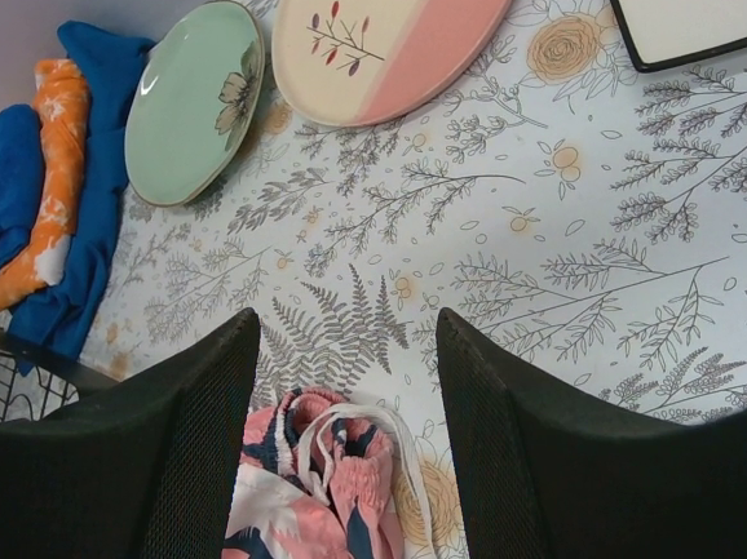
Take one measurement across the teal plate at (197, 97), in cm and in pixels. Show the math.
Real size ≈ 19.6 cm
Edge pixels: (155, 205), (233, 2)
Apparent size = √((233 − 155)² + (205 − 2)²) = 217 px
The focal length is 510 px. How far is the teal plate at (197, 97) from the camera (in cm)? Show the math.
Depth = focal length × real size ÷ apparent size = 510 × 19.6 ÷ 217 = 46.1 cm
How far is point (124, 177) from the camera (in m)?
0.534
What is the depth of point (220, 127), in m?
0.447
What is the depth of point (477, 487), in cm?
10.0
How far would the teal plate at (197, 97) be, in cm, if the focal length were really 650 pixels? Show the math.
Depth = focal length × real size ÷ apparent size = 650 × 19.6 ÷ 217 = 58.7 cm
